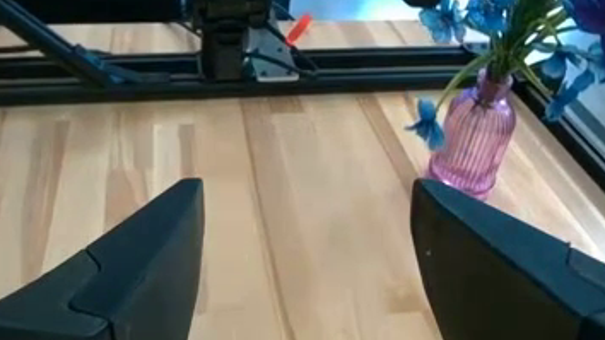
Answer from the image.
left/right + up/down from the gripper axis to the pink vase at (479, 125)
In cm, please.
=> 17.6 centimetres to the right and 12.9 centimetres down
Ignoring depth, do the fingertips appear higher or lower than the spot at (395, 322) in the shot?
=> Higher
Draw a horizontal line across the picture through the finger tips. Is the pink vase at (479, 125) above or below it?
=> Above
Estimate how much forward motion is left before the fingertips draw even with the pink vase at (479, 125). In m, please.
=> About 0.362 metres
